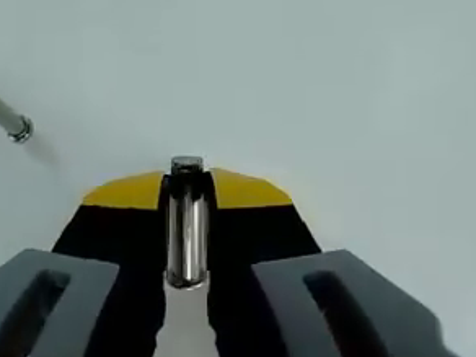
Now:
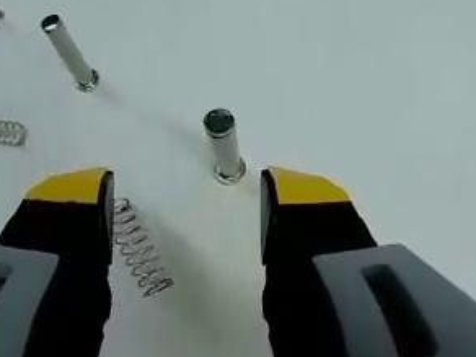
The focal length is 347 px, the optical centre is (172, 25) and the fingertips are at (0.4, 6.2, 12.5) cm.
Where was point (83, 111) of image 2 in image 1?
[18, 167]
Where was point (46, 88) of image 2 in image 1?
out of view
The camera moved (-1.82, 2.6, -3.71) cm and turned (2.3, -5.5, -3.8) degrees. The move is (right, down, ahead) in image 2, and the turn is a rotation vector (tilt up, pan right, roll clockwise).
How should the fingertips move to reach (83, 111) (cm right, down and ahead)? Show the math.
Same point in image 1: (18, 167)
Lens distortion: too large to triangulate
Depth by eye: about 20.6 cm
Right of the camera: about -5.5 cm
Down from the camera: about 5.4 cm
From the fingertips = (right, down, depth) - fingertips = (-5.5, 5.4, 20.6) - (0.4, 6.2, 12.5) = (-5.9, -0.8, 8.1) cm
Would closing now pinch that exact spot? no
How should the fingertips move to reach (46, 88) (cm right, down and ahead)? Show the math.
Same point in image 1: out of view, so can't triangulate
Depth by eye: about 22.4 cm
Right of the camera: about -8.7 cm
Down from the camera: about 4.3 cm
From the fingertips = (right, down, depth) - fingertips = (-8.7, 4.3, 22.4) - (0.4, 6.2, 12.5) = (-9.1, -1.9, 9.9) cm
Would closing now pinch that exact spot? no
